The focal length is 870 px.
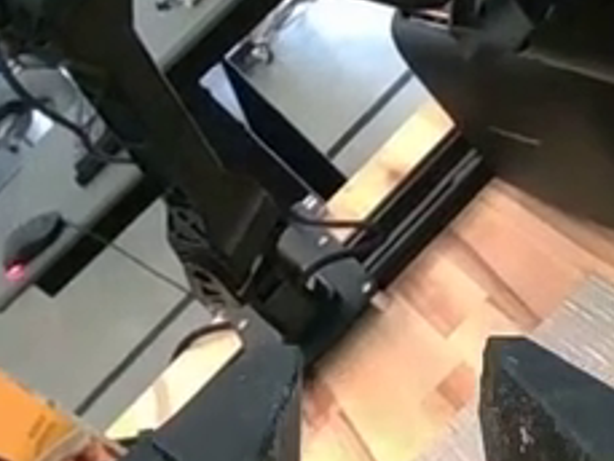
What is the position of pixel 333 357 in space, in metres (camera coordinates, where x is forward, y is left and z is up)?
(0.729, -0.022, -0.106)

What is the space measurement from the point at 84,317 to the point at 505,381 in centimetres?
344.4

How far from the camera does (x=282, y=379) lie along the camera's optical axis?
0.303 ft

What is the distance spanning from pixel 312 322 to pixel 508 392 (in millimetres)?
637

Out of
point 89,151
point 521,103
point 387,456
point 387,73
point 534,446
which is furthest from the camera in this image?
point 387,73

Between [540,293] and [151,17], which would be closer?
[540,293]

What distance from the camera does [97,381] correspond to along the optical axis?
3002 mm

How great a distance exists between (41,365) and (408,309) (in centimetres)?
295.5

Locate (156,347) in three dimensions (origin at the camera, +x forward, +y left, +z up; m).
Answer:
(2.885, 0.495, -0.384)

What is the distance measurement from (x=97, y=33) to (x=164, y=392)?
454mm

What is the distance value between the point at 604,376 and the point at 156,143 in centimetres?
31.8

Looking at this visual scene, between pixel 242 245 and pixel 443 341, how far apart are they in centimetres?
16.8

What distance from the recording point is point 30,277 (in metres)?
1.233

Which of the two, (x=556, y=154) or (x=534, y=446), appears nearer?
(x=534, y=446)

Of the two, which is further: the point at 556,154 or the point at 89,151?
the point at 89,151

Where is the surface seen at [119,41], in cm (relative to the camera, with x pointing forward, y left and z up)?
(51.6, 11.2, 11.2)

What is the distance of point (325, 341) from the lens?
2.372 feet

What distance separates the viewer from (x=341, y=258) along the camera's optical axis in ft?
2.459

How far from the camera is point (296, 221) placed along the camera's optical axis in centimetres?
79.6

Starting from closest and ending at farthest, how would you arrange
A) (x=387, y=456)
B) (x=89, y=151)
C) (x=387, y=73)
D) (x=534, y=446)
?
(x=534, y=446) < (x=387, y=456) < (x=89, y=151) < (x=387, y=73)

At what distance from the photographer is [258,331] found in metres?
0.780

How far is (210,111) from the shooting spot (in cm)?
122.7

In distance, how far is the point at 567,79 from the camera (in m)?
0.451
